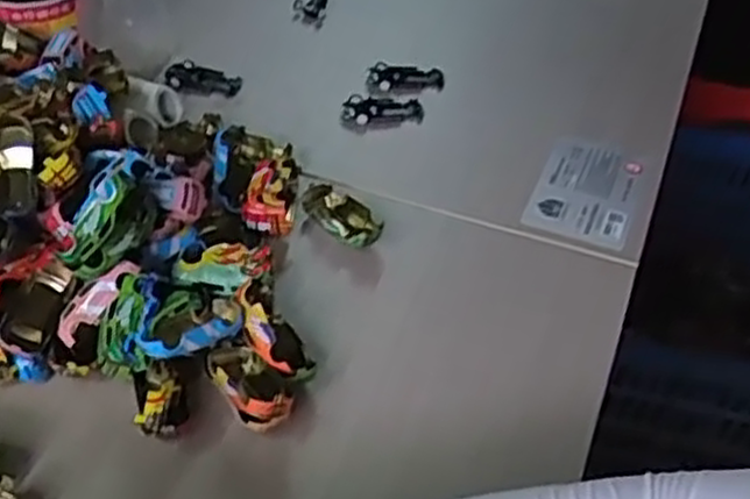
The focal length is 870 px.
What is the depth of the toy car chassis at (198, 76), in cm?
72.2
